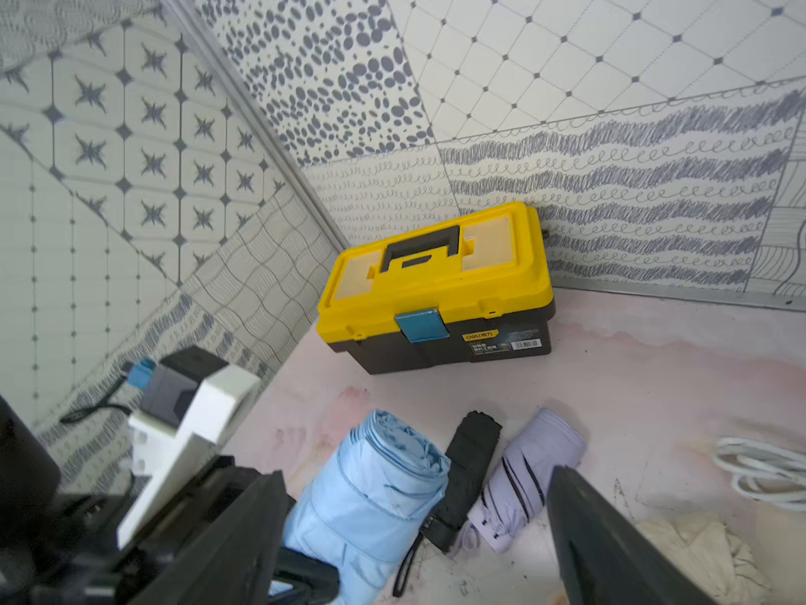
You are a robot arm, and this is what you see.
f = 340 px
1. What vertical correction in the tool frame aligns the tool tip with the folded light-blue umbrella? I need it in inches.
down 3.0 inches
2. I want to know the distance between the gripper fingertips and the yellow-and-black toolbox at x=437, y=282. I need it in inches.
about 14.8 inches
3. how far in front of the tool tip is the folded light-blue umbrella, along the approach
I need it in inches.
about 2.0 inches
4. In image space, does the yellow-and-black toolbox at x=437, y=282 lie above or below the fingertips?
above
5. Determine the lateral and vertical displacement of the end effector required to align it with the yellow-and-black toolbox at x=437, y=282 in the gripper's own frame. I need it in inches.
right 1.2 inches; down 4.1 inches
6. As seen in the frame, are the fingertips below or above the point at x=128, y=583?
above
